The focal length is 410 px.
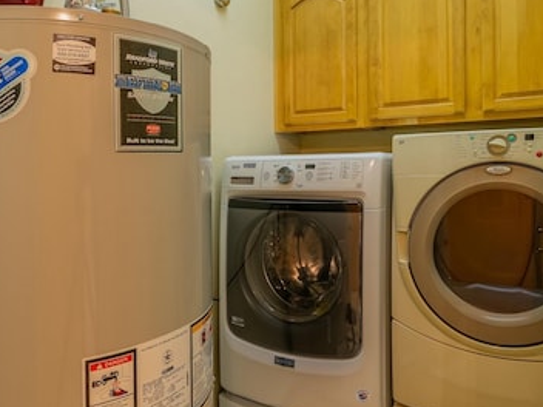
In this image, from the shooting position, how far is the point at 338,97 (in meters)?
2.00

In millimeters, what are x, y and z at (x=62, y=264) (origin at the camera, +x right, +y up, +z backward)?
(-283, -87, -610)

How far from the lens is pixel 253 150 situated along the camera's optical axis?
2075 millimetres

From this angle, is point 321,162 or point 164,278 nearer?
point 164,278

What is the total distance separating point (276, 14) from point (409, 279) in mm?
1579

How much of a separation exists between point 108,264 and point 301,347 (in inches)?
38.0

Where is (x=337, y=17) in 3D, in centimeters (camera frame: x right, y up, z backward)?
(33, 89, -200)

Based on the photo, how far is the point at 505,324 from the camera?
1.14m

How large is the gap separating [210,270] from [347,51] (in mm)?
1520

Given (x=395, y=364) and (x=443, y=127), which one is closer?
(x=395, y=364)

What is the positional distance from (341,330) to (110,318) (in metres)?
0.91

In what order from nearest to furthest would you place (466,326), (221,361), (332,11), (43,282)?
(43,282) → (466,326) → (221,361) → (332,11)

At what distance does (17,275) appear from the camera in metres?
0.61

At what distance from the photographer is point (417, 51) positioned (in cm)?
179

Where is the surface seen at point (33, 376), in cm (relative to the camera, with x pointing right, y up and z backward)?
(-32, -24, -60)

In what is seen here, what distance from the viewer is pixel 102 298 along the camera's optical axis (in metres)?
0.62

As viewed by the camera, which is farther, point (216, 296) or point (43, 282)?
point (216, 296)

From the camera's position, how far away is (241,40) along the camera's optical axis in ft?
6.59

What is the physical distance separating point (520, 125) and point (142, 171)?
173 centimetres

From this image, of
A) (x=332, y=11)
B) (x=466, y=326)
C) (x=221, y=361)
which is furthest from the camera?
(x=332, y=11)

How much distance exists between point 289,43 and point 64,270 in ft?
6.03

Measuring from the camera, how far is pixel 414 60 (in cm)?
180

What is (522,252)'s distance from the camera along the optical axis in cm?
129
